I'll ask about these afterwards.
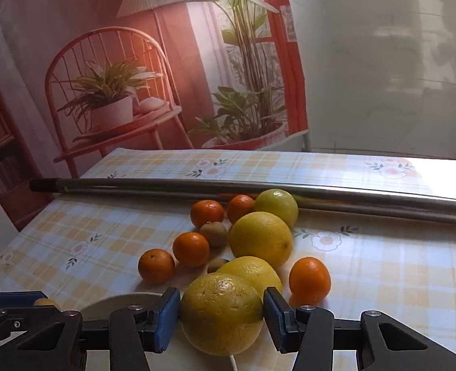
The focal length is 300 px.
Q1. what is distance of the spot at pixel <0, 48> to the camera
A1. 0.659 metres

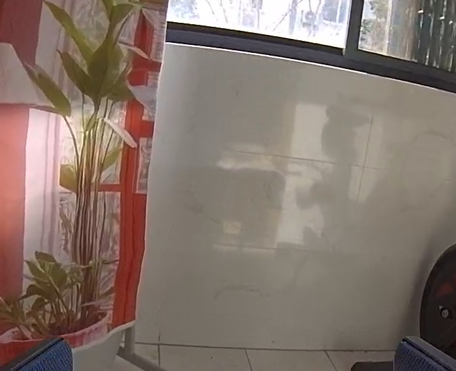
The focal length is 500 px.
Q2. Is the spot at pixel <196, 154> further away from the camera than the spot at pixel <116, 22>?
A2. yes

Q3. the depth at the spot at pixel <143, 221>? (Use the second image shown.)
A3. 1.329 metres

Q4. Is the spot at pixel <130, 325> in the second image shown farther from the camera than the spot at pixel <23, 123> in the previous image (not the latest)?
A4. yes

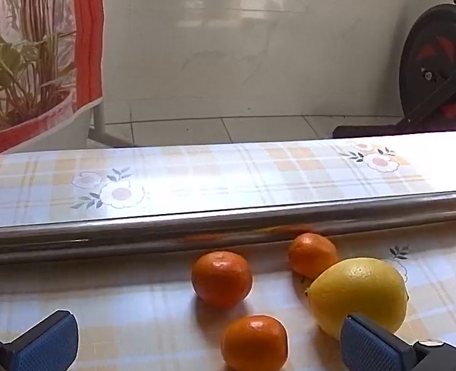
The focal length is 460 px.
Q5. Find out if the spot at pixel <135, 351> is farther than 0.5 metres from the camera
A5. no

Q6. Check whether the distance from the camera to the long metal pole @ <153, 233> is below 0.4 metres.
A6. yes

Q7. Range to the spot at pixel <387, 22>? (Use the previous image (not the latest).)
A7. 1.668 metres

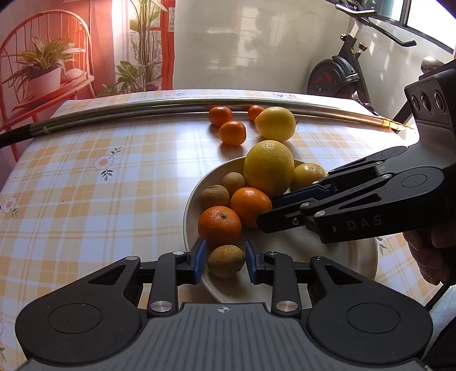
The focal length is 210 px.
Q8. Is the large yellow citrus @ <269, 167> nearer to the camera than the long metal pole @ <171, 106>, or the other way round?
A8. the large yellow citrus

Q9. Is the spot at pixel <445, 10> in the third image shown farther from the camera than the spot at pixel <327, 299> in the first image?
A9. yes

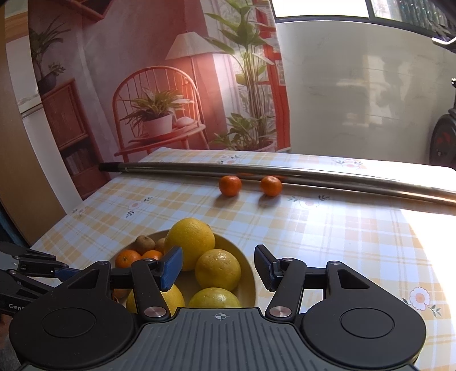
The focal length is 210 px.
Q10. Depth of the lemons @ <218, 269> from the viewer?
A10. 0.193 metres

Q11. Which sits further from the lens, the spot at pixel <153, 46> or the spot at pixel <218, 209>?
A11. the spot at pixel <153, 46>

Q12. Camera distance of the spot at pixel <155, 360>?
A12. 0.035 metres

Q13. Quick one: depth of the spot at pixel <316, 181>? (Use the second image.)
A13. 1.592 metres

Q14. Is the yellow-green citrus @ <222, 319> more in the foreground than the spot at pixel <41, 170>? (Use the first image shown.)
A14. yes

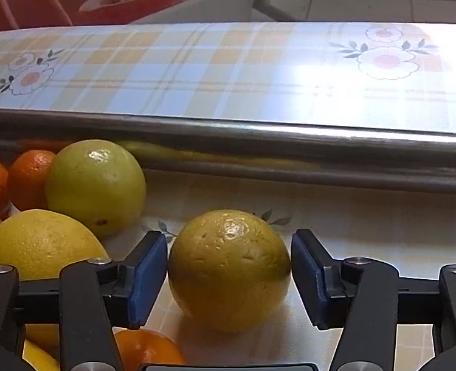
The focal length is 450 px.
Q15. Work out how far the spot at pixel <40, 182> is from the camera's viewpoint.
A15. 0.211 metres

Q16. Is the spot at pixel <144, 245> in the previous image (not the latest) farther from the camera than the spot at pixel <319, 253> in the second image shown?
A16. no

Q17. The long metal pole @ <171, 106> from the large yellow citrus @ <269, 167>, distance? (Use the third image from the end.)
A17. 0.231 metres

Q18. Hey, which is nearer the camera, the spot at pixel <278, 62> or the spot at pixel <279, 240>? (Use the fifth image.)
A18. the spot at pixel <279, 240>

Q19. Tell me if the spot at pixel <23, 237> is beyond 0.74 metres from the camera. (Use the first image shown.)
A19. no

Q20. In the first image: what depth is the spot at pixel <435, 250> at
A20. 0.240 metres

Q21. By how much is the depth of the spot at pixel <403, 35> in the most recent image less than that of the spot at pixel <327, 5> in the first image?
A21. 0.768 metres

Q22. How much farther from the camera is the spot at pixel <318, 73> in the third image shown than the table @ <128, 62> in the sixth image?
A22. 1.202 metres

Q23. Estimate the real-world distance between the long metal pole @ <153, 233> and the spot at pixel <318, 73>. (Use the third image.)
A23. 1.325 metres

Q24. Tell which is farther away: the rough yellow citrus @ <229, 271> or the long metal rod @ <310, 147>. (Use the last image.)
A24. the long metal rod

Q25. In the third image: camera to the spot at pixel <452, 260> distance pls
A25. 0.351 metres

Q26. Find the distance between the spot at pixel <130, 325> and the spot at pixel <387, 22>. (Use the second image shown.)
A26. 1.336 metres

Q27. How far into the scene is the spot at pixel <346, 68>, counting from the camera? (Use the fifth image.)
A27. 0.918 metres

